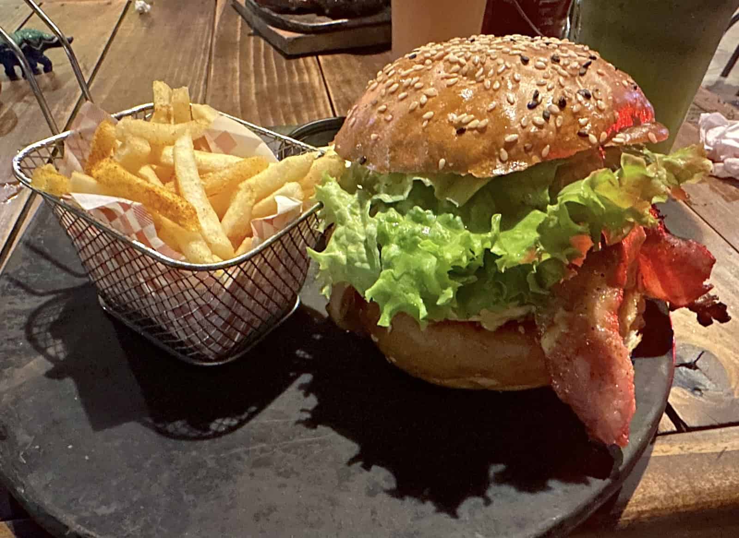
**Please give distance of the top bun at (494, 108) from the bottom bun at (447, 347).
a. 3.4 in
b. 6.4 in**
a

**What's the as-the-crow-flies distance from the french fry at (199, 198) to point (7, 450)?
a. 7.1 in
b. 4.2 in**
b

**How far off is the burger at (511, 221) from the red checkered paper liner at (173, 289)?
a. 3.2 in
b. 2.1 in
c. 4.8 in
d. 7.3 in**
c

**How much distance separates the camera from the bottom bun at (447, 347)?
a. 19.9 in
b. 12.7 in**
b

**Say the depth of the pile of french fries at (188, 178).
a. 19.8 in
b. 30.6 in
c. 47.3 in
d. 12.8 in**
d

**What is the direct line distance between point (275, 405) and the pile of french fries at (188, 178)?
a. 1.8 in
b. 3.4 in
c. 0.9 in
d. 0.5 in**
b

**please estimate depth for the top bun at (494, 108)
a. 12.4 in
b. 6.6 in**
a

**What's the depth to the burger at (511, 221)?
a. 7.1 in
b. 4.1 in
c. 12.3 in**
c

